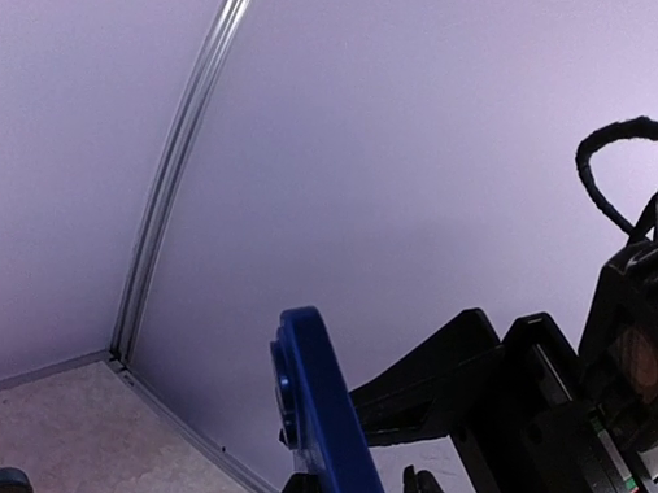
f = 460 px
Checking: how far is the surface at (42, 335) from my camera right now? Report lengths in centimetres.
About 59 cm.

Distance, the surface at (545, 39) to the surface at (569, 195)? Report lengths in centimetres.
About 18 cm.

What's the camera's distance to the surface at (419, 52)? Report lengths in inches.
About 20 in.

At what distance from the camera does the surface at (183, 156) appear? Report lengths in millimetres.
About 669 mm.

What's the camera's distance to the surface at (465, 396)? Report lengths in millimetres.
About 160 mm.

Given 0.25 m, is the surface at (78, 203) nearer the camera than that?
No.

